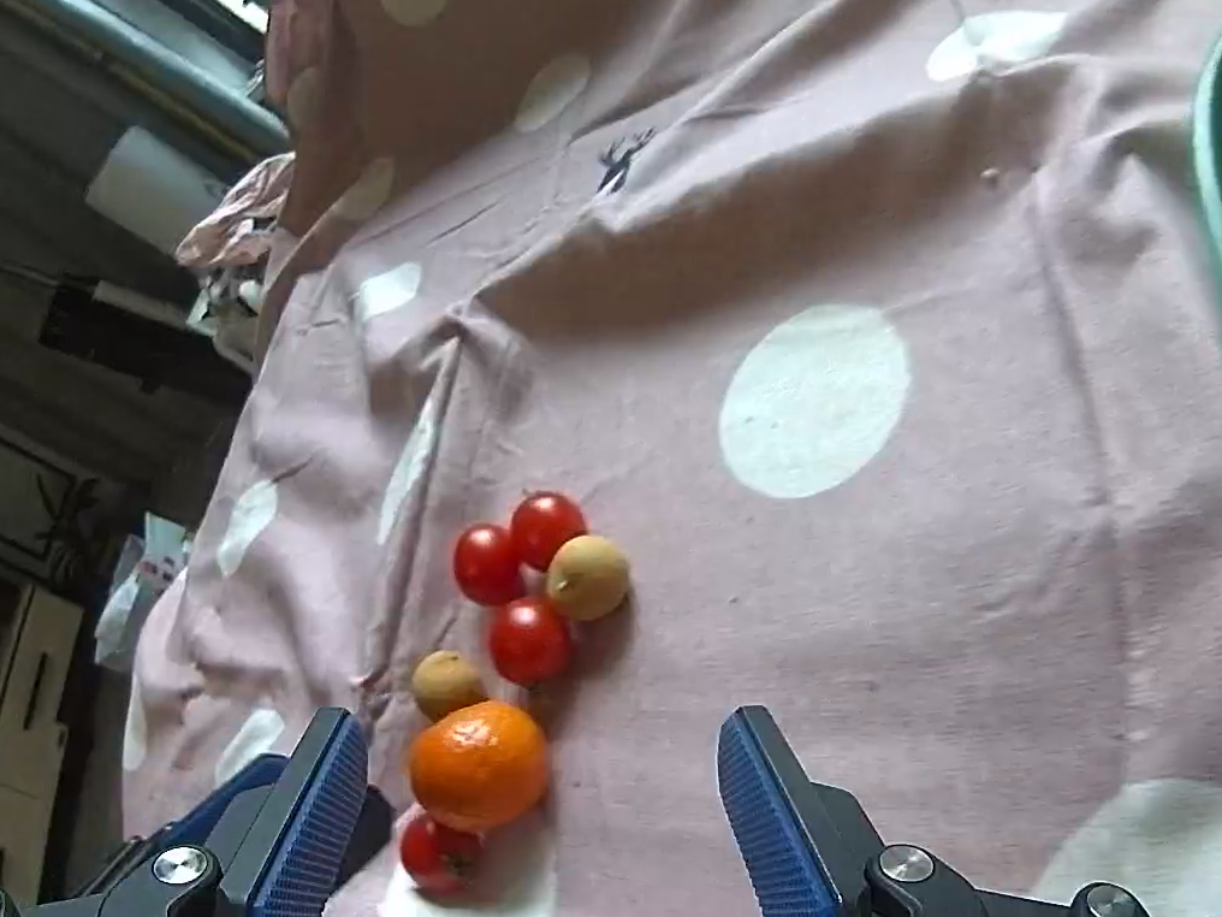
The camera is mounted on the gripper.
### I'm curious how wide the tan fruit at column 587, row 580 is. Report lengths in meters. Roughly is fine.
0.03 m.

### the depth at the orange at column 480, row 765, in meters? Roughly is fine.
0.20 m.

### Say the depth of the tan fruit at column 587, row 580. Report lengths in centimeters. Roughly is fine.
23 cm.

